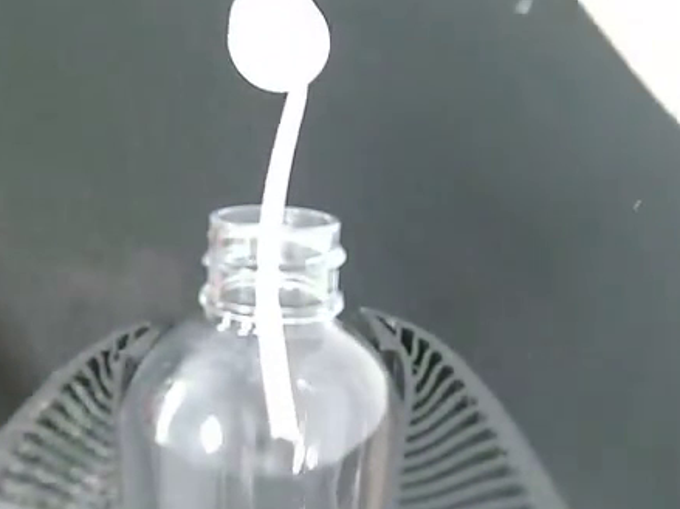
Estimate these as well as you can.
From the camera, how far is the spot at (191, 104)? No need to be exact. -> Roughly 33 cm.
Along the viewing direction, how far away is the spot at (107, 109)? No need to be exact. -> Somewhere near 32 cm.
I wonder if the spot at (243, 472) is further away from the camera than the spot at (216, 149). (Y/N) -> N
How do the spot at (465, 406) and the spot at (378, 288) compare, which is closer to the camera? -> Closer: the spot at (465, 406)
How distant is the spot at (155, 251) from the spot at (191, 104)? No need to be exact. -> Approximately 7 cm.
I want to know how far the spot at (155, 251) is from the camera. No need to be exact. -> The spot at (155, 251) sits about 30 cm away.
